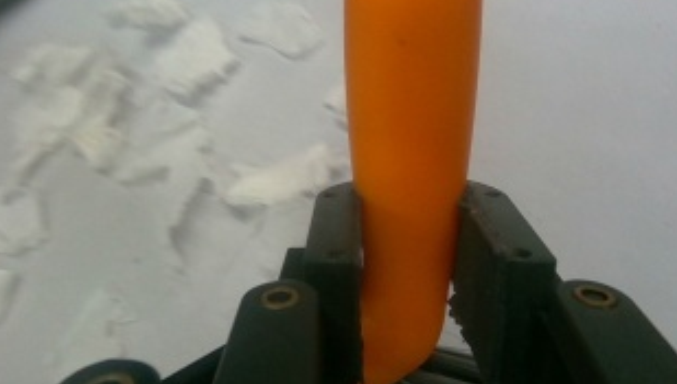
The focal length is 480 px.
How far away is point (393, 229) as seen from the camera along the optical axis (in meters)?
0.094

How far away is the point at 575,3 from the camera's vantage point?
0.709 feet

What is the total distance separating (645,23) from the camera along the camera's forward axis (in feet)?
0.655

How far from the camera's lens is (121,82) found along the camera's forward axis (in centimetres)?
30.8

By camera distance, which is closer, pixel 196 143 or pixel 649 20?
pixel 649 20

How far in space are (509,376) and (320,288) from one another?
3.5cm

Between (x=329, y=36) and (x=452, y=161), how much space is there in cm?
19.0

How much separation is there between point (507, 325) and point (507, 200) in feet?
0.090

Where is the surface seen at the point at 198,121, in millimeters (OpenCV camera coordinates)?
(-77, -39, 268)

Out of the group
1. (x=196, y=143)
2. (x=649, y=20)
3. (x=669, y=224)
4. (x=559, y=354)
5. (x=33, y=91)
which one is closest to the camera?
(x=559, y=354)

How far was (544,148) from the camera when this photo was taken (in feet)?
0.634

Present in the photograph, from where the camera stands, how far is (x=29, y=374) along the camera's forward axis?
0.238 metres

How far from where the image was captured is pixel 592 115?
0.628 ft

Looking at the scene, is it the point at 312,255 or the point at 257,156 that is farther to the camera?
the point at 257,156

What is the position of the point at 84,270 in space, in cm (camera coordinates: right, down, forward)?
(-13.1, 4.1, 25.3)

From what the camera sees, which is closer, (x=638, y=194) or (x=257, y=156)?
(x=638, y=194)

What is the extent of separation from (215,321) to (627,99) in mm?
199

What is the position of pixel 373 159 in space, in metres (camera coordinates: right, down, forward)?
(0.007, -0.006, 0.090)

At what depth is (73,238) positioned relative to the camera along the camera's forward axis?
0.267m

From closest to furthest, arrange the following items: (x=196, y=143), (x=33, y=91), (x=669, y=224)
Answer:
(x=669, y=224) → (x=196, y=143) → (x=33, y=91)

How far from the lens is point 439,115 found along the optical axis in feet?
0.279

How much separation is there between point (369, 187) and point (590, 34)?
6.74 inches

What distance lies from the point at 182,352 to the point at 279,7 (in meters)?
0.197
